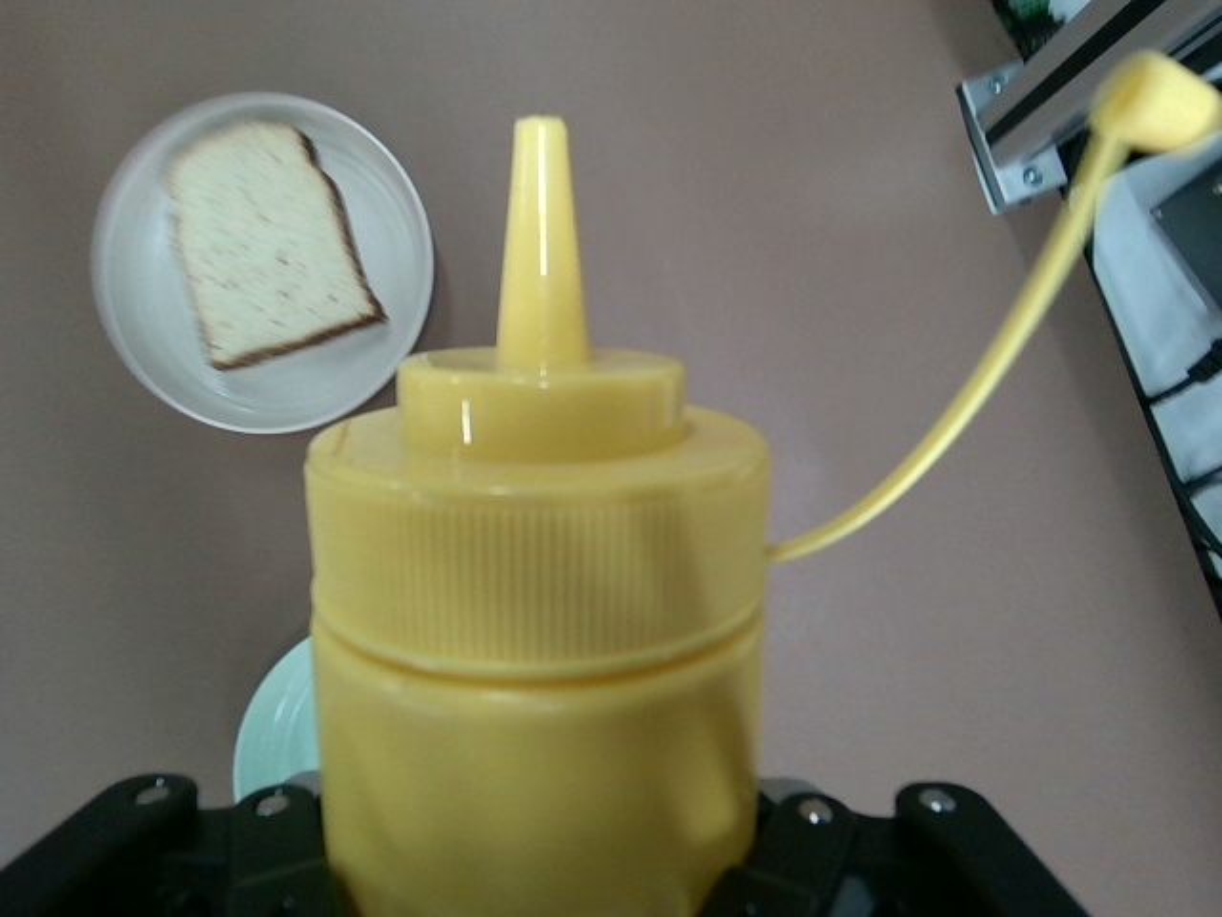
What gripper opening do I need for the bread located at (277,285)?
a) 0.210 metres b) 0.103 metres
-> b
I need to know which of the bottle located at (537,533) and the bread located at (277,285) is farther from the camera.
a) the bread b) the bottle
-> a
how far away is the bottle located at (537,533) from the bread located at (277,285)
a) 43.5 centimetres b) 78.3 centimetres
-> a
